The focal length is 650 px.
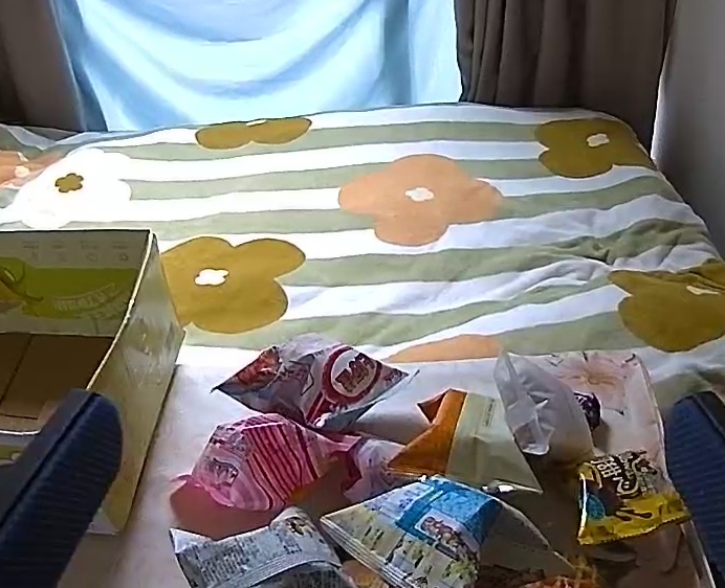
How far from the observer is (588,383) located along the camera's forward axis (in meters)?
0.533

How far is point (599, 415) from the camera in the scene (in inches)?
19.50

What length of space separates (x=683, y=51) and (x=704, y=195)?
1.204ft

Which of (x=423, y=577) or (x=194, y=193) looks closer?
(x=423, y=577)

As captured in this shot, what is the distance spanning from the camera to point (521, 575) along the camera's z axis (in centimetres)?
35.2

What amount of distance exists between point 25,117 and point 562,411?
1.727m

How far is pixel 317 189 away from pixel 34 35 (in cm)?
100.7

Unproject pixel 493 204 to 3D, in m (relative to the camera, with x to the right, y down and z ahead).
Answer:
(0.231, -0.155, 1.107)

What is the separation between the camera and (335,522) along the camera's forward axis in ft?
1.202

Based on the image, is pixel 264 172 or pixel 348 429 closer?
pixel 348 429

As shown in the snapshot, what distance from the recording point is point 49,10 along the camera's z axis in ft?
4.801

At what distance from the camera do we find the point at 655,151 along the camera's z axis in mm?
1513

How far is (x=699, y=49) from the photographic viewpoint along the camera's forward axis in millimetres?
1252

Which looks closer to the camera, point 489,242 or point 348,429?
point 348,429

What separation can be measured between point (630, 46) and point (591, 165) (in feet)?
1.875

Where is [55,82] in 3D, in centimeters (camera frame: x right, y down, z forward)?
(-87.1, -57.0, 158.8)

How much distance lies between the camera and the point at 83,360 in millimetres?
583

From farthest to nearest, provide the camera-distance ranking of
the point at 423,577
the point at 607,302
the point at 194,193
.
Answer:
the point at 194,193 > the point at 607,302 > the point at 423,577

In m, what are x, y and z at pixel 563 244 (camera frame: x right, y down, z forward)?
(0.322, -0.076, 0.999)

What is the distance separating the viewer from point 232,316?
0.926m

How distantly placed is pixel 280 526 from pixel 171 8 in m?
1.538

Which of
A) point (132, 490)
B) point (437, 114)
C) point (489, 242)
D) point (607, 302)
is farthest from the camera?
point (437, 114)

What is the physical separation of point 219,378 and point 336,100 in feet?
4.148
